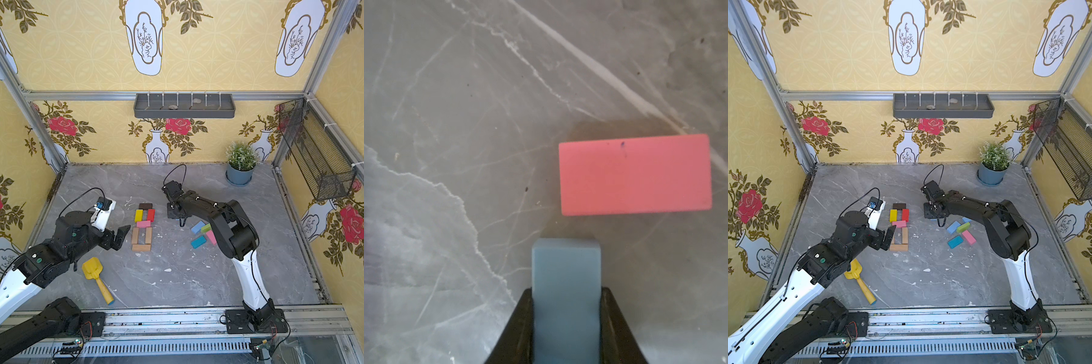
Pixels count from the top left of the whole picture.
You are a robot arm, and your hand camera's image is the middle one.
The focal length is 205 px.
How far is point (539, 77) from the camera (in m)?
0.099
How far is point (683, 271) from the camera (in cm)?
9.6
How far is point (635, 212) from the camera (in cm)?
8.2
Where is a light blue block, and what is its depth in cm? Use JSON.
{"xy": [567, 261], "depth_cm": 8.3}
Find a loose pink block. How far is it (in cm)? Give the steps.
Position in the image: (636, 175)
Edges: (560, 179), (711, 171)
Size in pixels = √((711 − 560)² + (179 − 171)²) = 151 px
Real size ≈ 5.9 cm
Distance = focal length × real size / size in pixels = 205 × 5.9 / 151 = 8.0 cm
